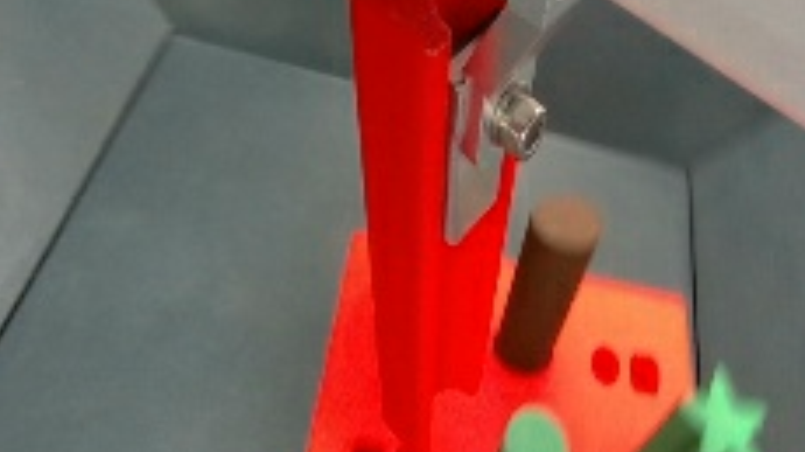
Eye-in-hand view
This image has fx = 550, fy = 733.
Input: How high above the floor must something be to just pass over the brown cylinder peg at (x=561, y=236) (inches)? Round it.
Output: The top of the brown cylinder peg at (x=561, y=236) is 6 in above the floor.
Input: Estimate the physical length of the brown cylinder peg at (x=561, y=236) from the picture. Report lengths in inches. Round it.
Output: At its longest, the brown cylinder peg at (x=561, y=236) measures roughly 4 in.
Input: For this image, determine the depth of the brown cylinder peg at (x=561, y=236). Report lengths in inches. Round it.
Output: Measured from the camera, the brown cylinder peg at (x=561, y=236) is 10 in away.
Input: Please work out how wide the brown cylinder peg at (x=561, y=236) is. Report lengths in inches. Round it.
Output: The estimated width of the brown cylinder peg at (x=561, y=236) is 1 in.
